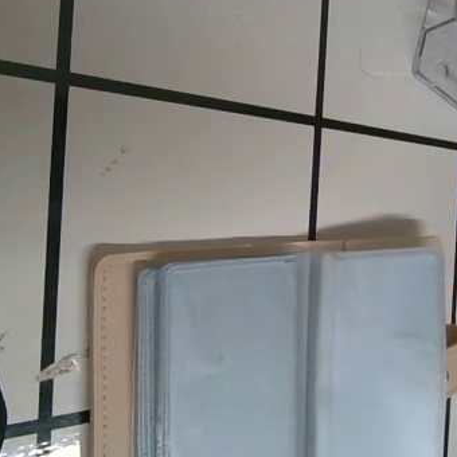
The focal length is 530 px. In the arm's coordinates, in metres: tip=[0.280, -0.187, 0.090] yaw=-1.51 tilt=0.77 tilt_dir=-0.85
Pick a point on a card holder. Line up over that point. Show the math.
Card holder: at (288, 387)
Going straight down, the gripper lands at: (93, 314)
Error right in the image ≈ 0.069 m
Error up in the image ≈ -0.035 m
Image right, in the arm's axes = (cos(yaw), sin(yaw)) = (cos(-1.51), sin(-1.51)) = (0.061, -0.998)
Image up, in the arm's axes = (-sin(yaw), cos(yaw)) = (0.998, 0.061)
Move = error right × image right + error up × image up = 0.069 × (0.061, -0.998) + (-0.035) × (0.998, 0.061) = (-0.031, -0.071) m
Target = tip + move = (0.280, -0.187) + (-0.031, -0.071) = (0.249, -0.258) m
Distance to move = √((-0.031)² + (-0.071)²) = 0.077 m
Already lined up (within 0.02 m)? 0.077 ≥ 0.02, so no
